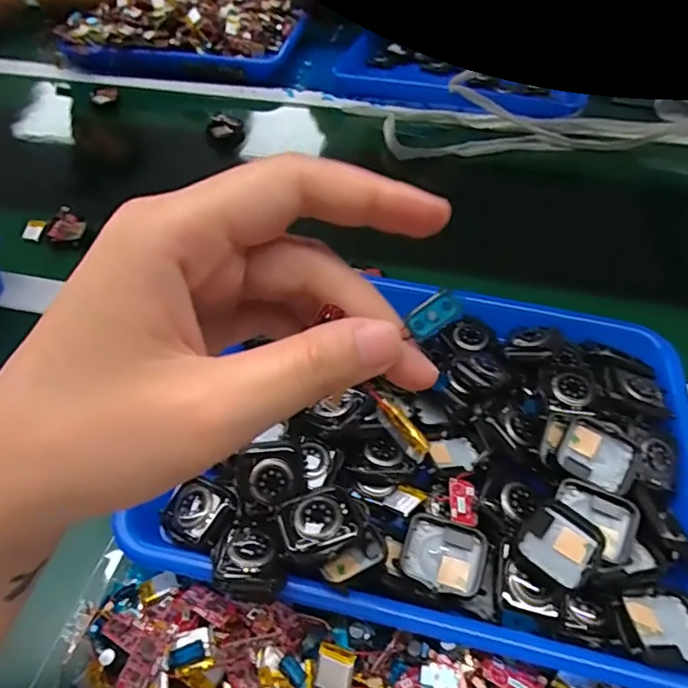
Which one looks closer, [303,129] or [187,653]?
[187,653]

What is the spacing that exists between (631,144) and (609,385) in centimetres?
44.6

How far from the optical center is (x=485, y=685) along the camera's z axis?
258mm

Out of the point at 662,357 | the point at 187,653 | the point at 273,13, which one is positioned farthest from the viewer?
the point at 273,13

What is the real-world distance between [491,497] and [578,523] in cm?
4.6

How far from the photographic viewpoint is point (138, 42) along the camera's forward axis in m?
0.764

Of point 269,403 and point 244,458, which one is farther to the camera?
point 244,458

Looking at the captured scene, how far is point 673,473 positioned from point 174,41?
777 millimetres

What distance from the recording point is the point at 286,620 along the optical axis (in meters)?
0.273

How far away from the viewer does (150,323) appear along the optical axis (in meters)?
0.116

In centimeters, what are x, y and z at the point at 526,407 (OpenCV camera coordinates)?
(11.8, 4.1, 35.7)

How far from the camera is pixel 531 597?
27.8 cm

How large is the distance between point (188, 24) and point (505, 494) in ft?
2.432

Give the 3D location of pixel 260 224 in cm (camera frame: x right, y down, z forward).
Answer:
(-2.0, -2.8, 12.8)

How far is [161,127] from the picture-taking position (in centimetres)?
81.7

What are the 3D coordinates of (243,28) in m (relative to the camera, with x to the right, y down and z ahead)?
(-0.148, -0.462, 0.796)

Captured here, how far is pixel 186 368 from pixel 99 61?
81.0 cm

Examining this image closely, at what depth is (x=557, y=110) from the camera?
70.9 centimetres

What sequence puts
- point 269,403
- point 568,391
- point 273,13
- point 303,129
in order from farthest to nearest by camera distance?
point 303,129
point 273,13
point 568,391
point 269,403

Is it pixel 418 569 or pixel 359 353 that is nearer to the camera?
pixel 359 353

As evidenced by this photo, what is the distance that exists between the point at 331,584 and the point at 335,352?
177 mm

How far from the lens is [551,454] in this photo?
326 mm

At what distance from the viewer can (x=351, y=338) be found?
13.7 centimetres
